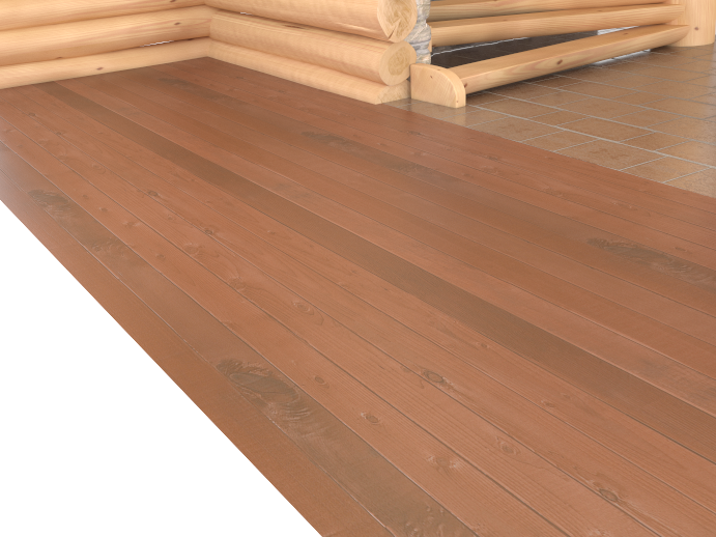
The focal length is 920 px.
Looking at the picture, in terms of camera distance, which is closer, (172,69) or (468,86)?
(468,86)

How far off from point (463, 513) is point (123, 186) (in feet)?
11.7

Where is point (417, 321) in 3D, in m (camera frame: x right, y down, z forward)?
(0.23, 0.21, 3.71)

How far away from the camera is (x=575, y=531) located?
255cm

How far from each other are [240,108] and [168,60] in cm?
240

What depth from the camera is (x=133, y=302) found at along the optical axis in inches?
157

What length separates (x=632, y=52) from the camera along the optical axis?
27.1ft

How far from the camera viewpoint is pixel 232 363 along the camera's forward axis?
345 centimetres

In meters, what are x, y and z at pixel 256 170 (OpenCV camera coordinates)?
(-0.63, -0.61, 5.68)

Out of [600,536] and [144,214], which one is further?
[144,214]

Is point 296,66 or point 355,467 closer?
point 355,467

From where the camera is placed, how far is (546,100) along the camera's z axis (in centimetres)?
700

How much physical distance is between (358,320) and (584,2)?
568cm

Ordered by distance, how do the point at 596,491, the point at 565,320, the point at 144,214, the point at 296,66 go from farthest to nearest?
the point at 296,66, the point at 144,214, the point at 565,320, the point at 596,491

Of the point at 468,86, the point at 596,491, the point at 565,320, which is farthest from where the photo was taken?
the point at 468,86

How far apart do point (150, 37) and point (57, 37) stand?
950mm

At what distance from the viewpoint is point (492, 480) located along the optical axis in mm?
2758

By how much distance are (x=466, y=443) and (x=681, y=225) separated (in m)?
2.16

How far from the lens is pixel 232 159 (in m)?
5.93

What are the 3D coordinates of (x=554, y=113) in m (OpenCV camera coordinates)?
(1.40, -1.11, 6.62)

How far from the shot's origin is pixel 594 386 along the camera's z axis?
10.6 ft

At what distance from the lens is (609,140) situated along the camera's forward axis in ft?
19.5

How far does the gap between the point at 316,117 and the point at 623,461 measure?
4.50m
